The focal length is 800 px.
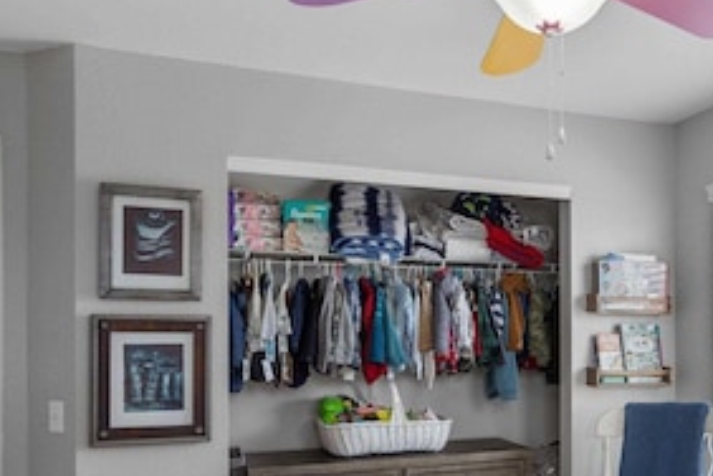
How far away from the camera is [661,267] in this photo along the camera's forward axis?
3.60 meters

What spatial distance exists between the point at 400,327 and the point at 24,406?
153 centimetres

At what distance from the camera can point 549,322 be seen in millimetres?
3962

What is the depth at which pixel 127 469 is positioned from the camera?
305cm

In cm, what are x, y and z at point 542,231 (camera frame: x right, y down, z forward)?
(95, -3, 399)

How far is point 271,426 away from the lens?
3.88 metres

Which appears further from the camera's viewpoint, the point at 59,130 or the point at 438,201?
the point at 438,201

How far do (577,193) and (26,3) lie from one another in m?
2.24

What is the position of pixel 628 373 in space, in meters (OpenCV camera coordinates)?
(1.26, 0.62, 3.51)

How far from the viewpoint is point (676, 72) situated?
3085 mm

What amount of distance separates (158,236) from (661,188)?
229cm

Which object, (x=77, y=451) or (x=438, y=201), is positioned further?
(x=438, y=201)

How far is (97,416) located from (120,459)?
182mm

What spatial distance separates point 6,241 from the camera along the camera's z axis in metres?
3.25

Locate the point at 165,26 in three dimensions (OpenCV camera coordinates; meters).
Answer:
(-0.61, -0.69, 2.98)

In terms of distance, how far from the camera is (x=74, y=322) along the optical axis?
10.1ft

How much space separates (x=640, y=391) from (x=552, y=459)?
2.24ft

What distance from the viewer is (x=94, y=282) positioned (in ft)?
10.2

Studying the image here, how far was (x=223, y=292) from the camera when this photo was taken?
3250 millimetres

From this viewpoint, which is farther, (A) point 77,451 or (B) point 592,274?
(B) point 592,274

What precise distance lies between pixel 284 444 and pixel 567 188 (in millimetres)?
1818
